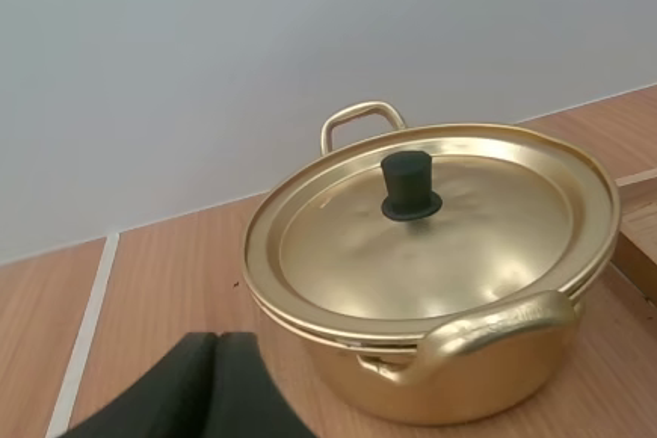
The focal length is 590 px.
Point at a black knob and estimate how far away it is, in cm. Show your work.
Position in the image: (408, 169)
Edges: (410, 152), (412, 219)
Size in the image = sqrt((412 - 410)**2 + (219 - 152)**2) = 67 px
Real size ~ 3.0 cm
Depth = focal length * real size / size in the image = 590 * 3.0 / 67 = 26.4 cm
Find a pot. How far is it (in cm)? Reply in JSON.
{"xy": [431, 257], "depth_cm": 23.8}
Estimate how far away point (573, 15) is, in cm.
43.6
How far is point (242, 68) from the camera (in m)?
0.430
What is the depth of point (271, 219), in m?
0.302
